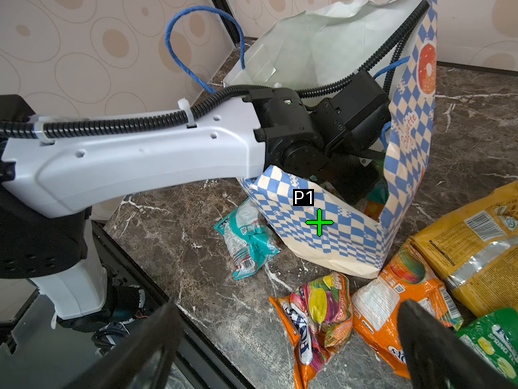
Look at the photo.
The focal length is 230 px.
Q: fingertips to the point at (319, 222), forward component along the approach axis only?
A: 128 millimetres.
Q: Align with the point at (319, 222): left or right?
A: Right.
